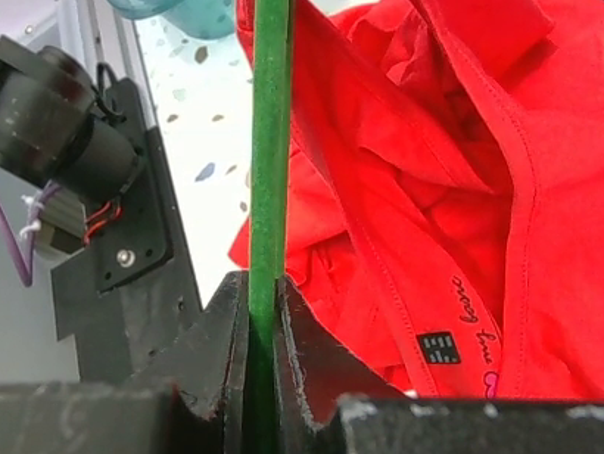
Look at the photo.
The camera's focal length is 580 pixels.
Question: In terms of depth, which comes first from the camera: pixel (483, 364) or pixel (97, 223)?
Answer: pixel (483, 364)

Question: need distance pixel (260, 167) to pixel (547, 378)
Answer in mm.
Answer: 207 mm

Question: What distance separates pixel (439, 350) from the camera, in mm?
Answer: 267 mm

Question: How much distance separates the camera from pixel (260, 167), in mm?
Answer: 115 mm

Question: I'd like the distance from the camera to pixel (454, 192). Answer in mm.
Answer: 289 mm

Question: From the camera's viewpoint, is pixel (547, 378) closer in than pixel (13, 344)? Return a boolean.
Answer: true

